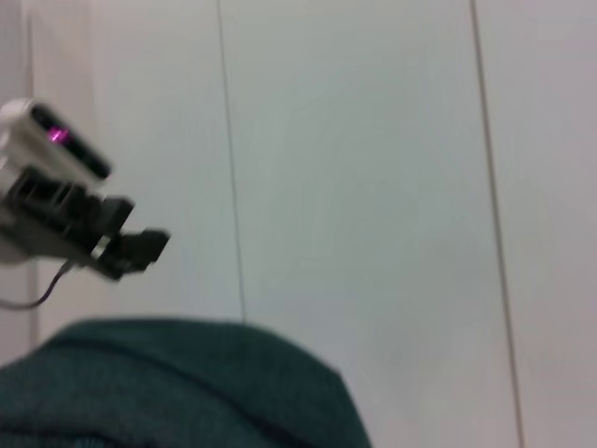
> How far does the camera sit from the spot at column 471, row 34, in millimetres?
509
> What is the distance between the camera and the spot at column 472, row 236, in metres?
0.511
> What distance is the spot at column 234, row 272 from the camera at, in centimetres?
73.2
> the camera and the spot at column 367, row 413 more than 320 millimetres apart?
Yes
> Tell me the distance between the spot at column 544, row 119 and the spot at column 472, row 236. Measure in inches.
4.6
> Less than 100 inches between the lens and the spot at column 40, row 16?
Yes
